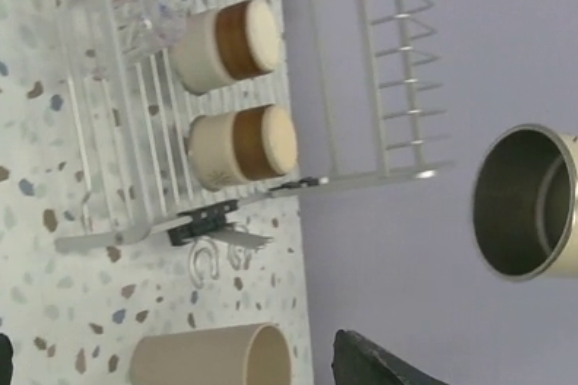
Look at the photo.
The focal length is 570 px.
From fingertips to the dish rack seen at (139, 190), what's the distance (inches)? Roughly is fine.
11 inches
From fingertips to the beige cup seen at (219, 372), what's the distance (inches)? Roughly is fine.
13 inches
